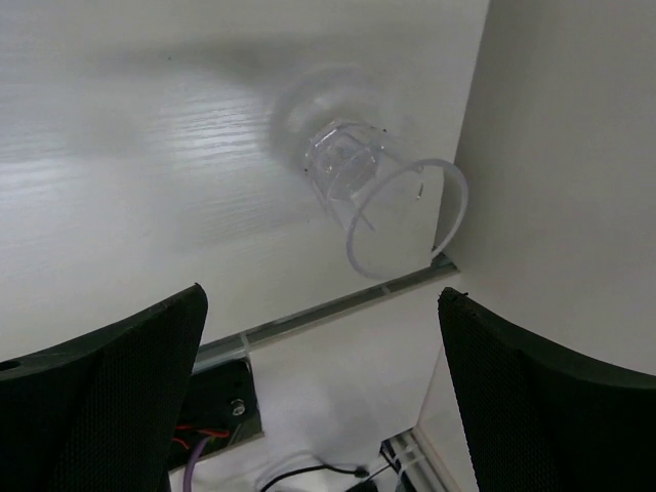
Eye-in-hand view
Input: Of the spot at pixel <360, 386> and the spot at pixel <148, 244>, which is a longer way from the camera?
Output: The spot at pixel <360, 386>.
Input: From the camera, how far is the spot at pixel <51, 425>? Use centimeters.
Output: 6.9 centimetres.
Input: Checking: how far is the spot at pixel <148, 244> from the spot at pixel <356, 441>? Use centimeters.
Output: 36.4 centimetres.
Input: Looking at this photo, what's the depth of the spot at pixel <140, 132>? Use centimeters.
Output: 17.6 centimetres.
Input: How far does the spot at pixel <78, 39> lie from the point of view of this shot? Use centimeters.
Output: 14.8 centimetres.
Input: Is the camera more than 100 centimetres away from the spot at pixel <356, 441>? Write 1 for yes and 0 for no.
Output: 0
